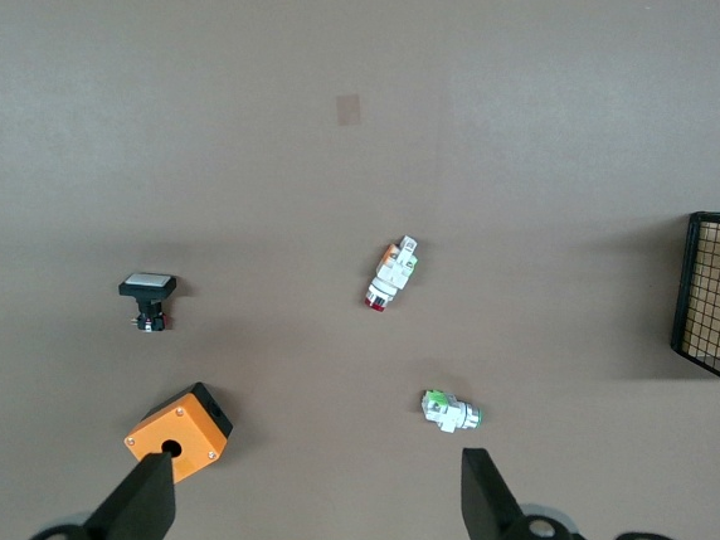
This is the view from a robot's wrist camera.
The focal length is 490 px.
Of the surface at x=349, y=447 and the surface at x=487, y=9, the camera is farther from the surface at x=349, y=447.
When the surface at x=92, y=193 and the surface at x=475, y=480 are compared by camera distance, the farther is the surface at x=92, y=193.
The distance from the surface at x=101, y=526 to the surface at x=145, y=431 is 434 millimeters.
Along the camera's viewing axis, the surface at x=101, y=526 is 111 millimeters out.
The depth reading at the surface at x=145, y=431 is 499 millimeters.
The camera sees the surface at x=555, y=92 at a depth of 497 millimeters.
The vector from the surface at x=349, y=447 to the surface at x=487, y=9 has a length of 495 millimeters.
